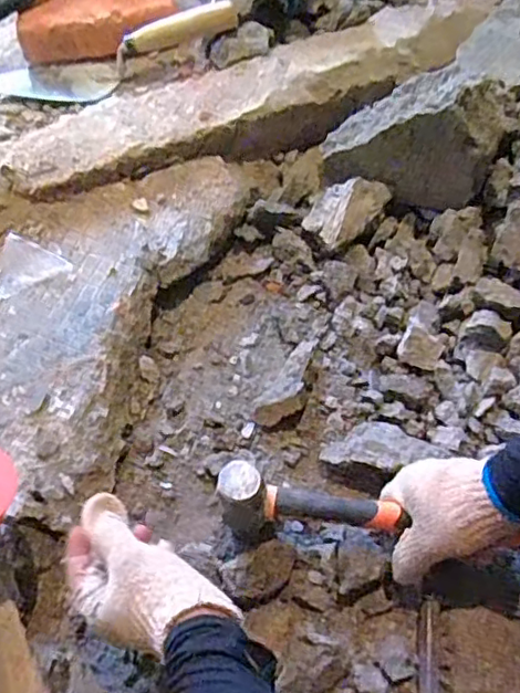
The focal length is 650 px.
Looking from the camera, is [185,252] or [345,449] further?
[185,252]

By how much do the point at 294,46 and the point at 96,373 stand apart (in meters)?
0.478

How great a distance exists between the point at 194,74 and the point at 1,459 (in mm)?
550

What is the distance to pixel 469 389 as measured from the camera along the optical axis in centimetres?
64.3

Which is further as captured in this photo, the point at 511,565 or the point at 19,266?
the point at 19,266

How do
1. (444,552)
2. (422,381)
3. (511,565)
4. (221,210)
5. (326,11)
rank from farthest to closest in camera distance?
1. (326,11)
2. (221,210)
3. (422,381)
4. (511,565)
5. (444,552)

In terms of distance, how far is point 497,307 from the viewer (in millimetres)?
660

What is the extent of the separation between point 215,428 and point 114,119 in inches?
15.30

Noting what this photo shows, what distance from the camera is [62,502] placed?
0.614 metres

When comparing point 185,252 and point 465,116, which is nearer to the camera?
point 465,116

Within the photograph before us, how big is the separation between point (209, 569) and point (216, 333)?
261 millimetres

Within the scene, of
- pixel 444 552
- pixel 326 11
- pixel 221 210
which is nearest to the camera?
pixel 444 552

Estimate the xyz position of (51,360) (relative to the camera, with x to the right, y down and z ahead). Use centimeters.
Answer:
(-21.2, 1.5, 66.9)

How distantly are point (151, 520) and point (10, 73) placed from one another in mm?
606

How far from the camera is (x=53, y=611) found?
60.2 cm

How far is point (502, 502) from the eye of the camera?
48.3 cm

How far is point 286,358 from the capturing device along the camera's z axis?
709 millimetres

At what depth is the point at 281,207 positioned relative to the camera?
75.5cm

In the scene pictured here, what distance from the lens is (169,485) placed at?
2.150 ft

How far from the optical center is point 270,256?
30.04 inches

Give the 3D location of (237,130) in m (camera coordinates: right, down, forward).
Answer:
(-0.027, -0.258, 0.779)

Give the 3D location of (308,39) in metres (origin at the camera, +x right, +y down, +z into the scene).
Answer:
(0.061, -0.390, 0.822)

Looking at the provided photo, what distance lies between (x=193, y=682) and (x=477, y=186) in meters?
0.557
